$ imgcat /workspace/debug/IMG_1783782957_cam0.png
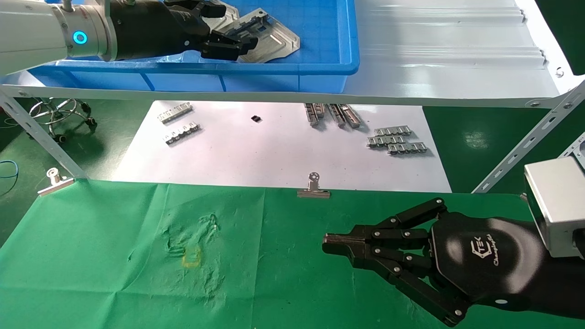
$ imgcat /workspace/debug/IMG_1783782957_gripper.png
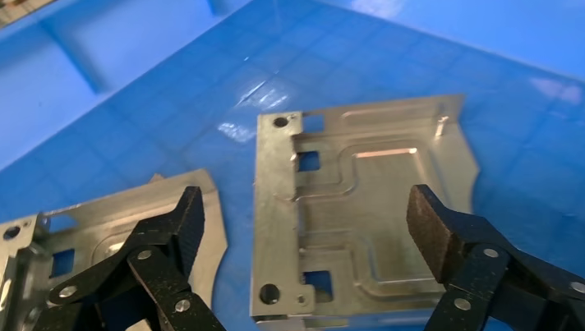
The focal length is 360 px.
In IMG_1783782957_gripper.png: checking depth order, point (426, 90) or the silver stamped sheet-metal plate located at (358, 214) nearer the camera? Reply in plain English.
Comparing point (426, 90) with the silver stamped sheet-metal plate located at (358, 214), the nearer to the camera is the silver stamped sheet-metal plate located at (358, 214).
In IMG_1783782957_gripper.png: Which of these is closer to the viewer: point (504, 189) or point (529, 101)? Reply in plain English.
Of point (504, 189) and point (529, 101), the one in front from the camera's view is point (504, 189).
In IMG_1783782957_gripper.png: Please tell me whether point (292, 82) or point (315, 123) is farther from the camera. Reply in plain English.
Of point (292, 82) and point (315, 123), the one farther from the camera is point (292, 82).
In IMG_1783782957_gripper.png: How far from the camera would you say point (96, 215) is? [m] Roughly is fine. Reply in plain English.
Point (96, 215) lies at roughly 0.26 m from the camera.
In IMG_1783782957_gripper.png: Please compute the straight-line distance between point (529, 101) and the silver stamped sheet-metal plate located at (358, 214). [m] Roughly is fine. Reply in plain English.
As the crow flies, point (529, 101) to the silver stamped sheet-metal plate located at (358, 214) is 0.18 m.
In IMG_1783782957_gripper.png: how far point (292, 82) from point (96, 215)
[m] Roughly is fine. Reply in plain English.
Point (292, 82) and point (96, 215) are 0.21 m apart.
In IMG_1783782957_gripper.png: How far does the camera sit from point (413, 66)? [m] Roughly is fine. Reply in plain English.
Point (413, 66) lies at roughly 0.34 m from the camera.
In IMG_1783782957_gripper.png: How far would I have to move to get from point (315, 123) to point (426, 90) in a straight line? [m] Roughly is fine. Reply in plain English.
As the crow flies, point (315, 123) to point (426, 90) is 0.11 m.
